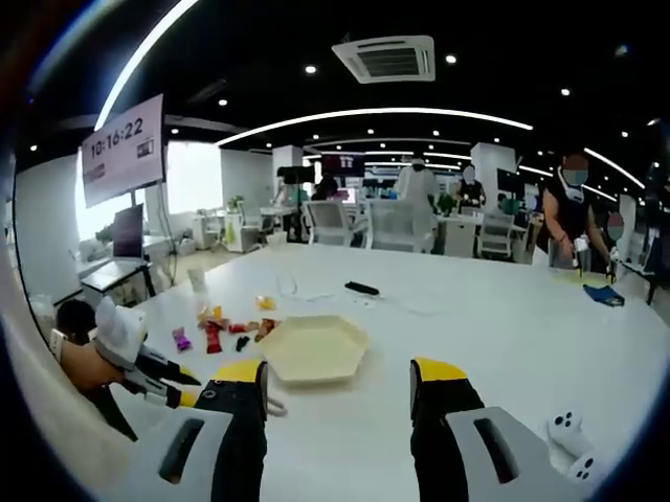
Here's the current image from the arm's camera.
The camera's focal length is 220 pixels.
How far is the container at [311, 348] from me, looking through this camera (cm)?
About 43.0 centimetres.

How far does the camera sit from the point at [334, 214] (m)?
Its depth is about 2.175 metres.

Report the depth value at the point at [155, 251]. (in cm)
Somewhere near 176.3 centimetres.

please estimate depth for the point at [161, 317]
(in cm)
Depth: 49.8 centimetres.

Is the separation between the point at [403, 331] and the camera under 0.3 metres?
no

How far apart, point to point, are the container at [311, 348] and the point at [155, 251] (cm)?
Roughly 233.5 centimetres.

